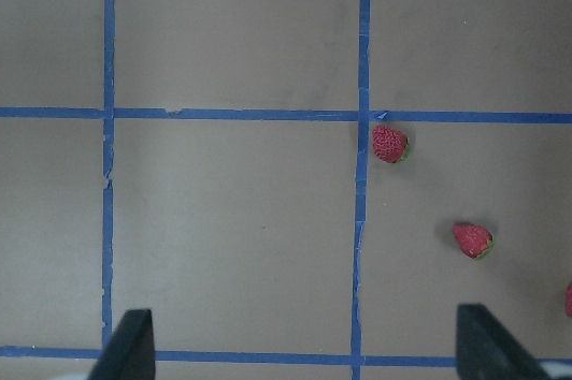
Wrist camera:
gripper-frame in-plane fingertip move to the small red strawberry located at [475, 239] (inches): right: 7.0, down: 2.5
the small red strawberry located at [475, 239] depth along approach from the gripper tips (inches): 11.5
